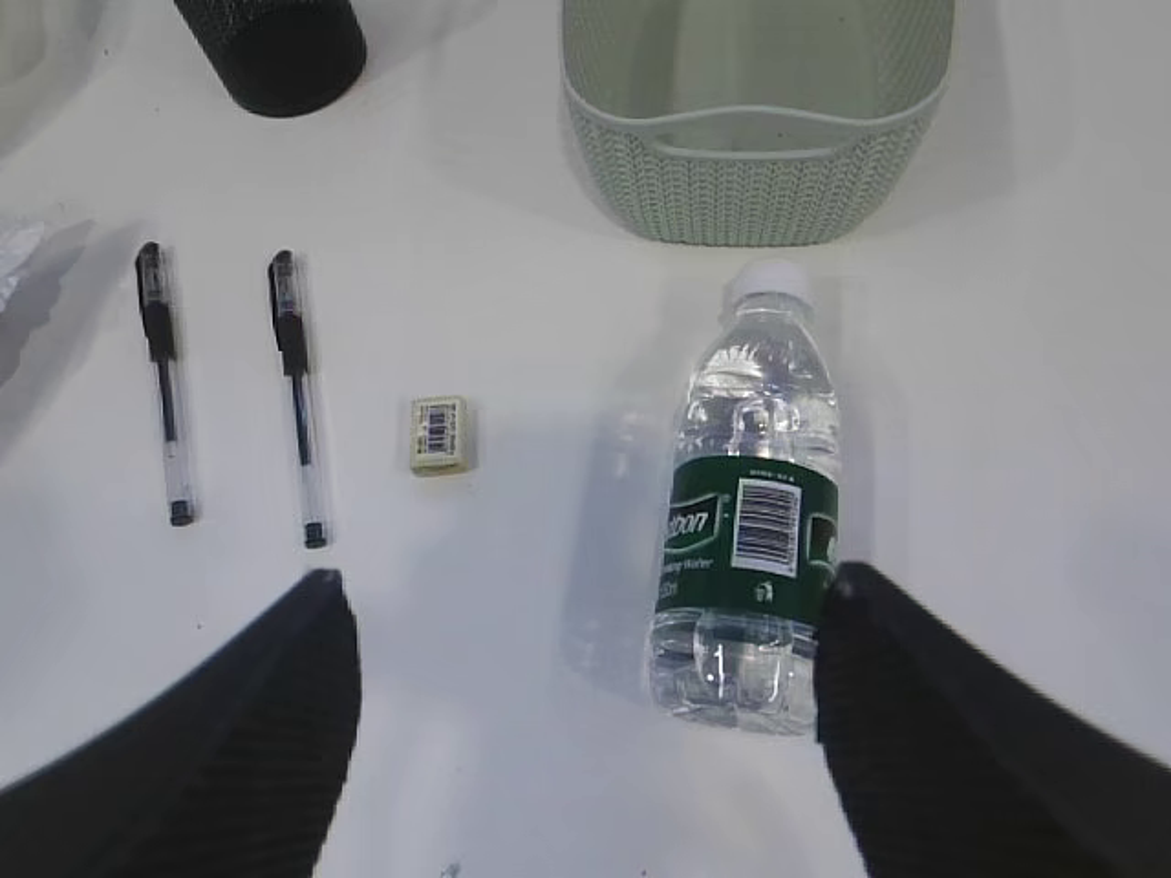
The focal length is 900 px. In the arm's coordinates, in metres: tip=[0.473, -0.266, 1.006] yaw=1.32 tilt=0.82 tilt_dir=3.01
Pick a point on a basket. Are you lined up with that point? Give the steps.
Basket: pixel (751, 182)
Going straight down, the gripper lands at: (645, 701)
Error right in the picture: about 0.051 m
Error up in the picture: about 0.192 m
Picture right, in the arm's axes = (cos(yaw), sin(yaw)) = (cos(1.32), sin(1.32)) = (0.248, 0.969)
Picture up, in the arm's axes = (-sin(yaw), cos(yaw)) = (-0.969, 0.248)
Move = error right * picture right + error up * picture up = 0.051 * (0.248, 0.969) + 0.192 * (-0.969, 0.248) = (-0.173, 0.097) m
Target = tip + move = (0.473, -0.266) + (-0.173, 0.097) = (0.300, -0.169) m
Length of the move = sqrt((-0.173)^2 + 0.097^2) = 0.198 m
Lined up (within 0.02 m)? 0.198 >= 0.02, so no
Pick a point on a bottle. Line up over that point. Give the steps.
Bottle: pixel (754, 494)
Going straight down, the gripper lands at: (645, 701)
Error right in the picture: about 0.041 m
Error up in the picture: about 0.061 m
Picture right, in the arm's axes = (cos(yaw), sin(yaw)) = (cos(1.32), sin(1.32)) = (0.248, 0.969)
Picture up, in the arm's axes = (-sin(yaw), cos(yaw)) = (-0.969, 0.248)
Move = error right * picture right + error up * picture up = 0.041 * (0.248, 0.969) + 0.061 * (-0.969, 0.248) = (-0.049, 0.055) m
Target = tip + move = (0.473, -0.266) + (-0.049, 0.055) = (0.424, -0.211) m
Length of the move = sqrt((-0.049)^2 + 0.055^2) = 0.074 m
Lined up before moving (within 0.02 m)? 0.074 >= 0.02, so no
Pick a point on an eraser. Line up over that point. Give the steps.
Eraser: pixel (438, 436)
Going straight down, the gripper lands at: (645, 701)
Error right in the picture: about -0.082 m
Error up in the picture: about 0.106 m
Picture right, in the arm's axes = (cos(yaw), sin(yaw)) = (cos(1.32), sin(1.32)) = (0.248, 0.969)
Picture up, in the arm's axes = (-sin(yaw), cos(yaw)) = (-0.969, 0.248)
Move = error right * picture right + error up * picture up = -0.082 * (0.248, 0.969) + 0.106 * (-0.969, 0.248) = (-0.123, -0.053) m
Target = tip + move = (0.473, -0.266) + (-0.123, -0.053) = (0.350, -0.319) m
Length of the move = sqrt((-0.123)^2 + (-0.053)^2) = 0.134 m
Lined up before moving (within 0.02 m)? 0.134 >= 0.02, so no
